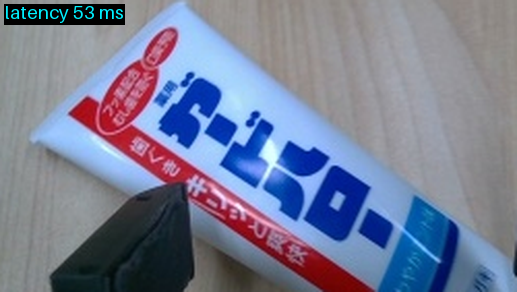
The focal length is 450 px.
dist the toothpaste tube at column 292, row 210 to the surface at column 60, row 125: 6.8 cm.
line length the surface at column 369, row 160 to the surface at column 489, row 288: 4.4 cm.
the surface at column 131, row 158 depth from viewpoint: 12.3 cm.
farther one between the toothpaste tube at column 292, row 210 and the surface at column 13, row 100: The surface at column 13, row 100.
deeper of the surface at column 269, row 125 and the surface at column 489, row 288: The surface at column 269, row 125.
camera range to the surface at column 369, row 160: 12.0 cm.
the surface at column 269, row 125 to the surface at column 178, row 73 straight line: 3.2 cm.
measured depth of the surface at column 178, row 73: 13.3 cm.
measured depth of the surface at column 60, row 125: 13.1 cm.
